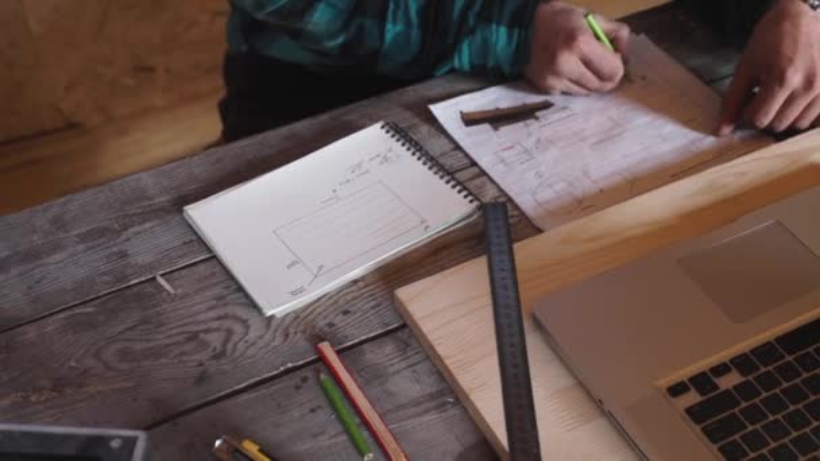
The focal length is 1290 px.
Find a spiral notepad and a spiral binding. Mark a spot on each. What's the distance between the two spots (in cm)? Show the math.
Spiral notepad: at (331, 217), depth ≈ 106.4 cm
Spiral binding: at (428, 159), depth ≈ 111.3 cm
Gap in the image plane ≈ 9.5 cm
Depth gap = 111.3 − 106.4 = 4.9 cm
Straight-line distance = √(gap in the image plane² + depth gap²) = √(9.5² + 4.9²) = 10.7 cm
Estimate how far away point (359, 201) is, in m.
1.076
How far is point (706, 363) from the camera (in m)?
0.934
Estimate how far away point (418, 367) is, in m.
0.976
